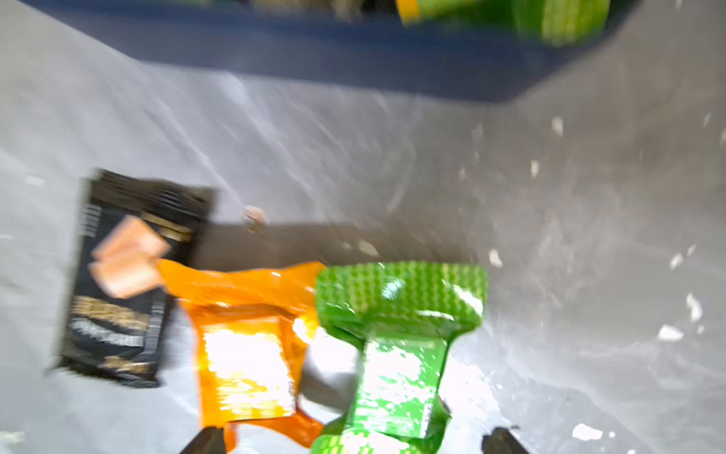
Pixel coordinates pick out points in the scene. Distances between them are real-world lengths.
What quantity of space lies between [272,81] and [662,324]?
0.190 meters

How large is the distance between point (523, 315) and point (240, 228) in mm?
129

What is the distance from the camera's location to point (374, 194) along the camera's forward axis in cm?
15.6

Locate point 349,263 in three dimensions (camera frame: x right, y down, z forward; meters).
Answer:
(-0.006, 0.015, 0.159)

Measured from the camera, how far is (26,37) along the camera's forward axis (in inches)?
5.94

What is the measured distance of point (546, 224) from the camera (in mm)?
156

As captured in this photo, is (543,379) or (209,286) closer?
(209,286)

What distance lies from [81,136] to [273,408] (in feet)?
0.455

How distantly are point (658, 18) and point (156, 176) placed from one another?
211 millimetres

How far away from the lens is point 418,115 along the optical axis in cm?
15.3

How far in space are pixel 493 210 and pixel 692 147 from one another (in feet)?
0.263

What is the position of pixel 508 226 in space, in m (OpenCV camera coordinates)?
(0.061, 0.000, 0.157)

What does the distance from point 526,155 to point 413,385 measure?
0.324ft

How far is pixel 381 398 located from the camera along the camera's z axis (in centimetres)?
14.7

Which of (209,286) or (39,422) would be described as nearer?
(209,286)

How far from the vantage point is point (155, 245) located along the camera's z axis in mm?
146

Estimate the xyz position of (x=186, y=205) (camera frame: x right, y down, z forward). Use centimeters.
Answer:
(-7.6, -0.9, 15.4)

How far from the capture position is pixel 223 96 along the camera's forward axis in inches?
6.01

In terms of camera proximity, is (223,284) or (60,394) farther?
(60,394)

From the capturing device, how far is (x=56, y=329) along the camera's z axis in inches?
6.50

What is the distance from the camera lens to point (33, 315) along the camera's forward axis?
0.164 metres
